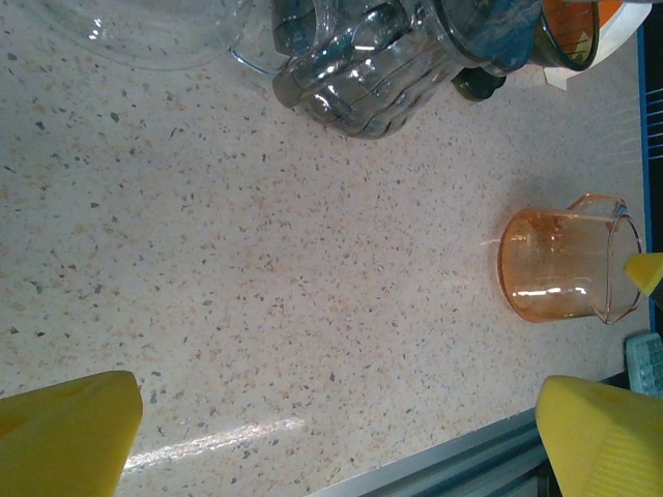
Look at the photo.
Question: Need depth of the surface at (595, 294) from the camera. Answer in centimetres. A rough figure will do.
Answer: It's about 32 cm away.

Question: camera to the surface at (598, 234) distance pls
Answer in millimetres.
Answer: That's 317 mm.

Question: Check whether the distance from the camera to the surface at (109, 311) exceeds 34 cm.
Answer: no

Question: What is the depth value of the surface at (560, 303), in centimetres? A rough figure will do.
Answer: It's roughly 33 cm from the lens.

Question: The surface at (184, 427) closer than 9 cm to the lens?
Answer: no

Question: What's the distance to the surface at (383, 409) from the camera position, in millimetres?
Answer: Maybe 262 mm.

